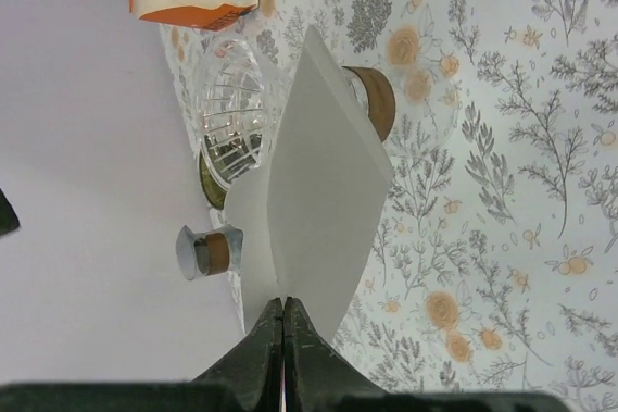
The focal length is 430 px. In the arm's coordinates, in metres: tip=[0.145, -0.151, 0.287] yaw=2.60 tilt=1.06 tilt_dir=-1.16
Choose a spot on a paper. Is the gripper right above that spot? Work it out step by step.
Paper: at (309, 239)
Going straight down, the gripper lands at: (610, 208)
Error right in the picture ≈ -0.009 m
Error up in the picture ≈ 0.020 m, ignoring height (the point only appears below the landing spot because of the viewpoint)
Picture right, in the arm's axes = (cos(yaw), sin(yaw)) = (cos(2.60), sin(2.60)) = (-0.857, 0.516)
Picture up, in the arm's axes = (-sin(yaw), cos(yaw)) = (-0.516, -0.857)
Move = error right × picture right + error up × picture up = -0.009 × (-0.857, 0.516) + 0.020 × (-0.516, -0.857) = (-0.003, -0.022) m
Goal = tip + move = (0.145, -0.151) + (-0.003, -0.022) = (0.142, -0.173) m
Distance to move = √((-0.003)² + (-0.022)²) = 0.022 m
Lined up (within 0.02 m)? 0.022 ≥ 0.02, so no
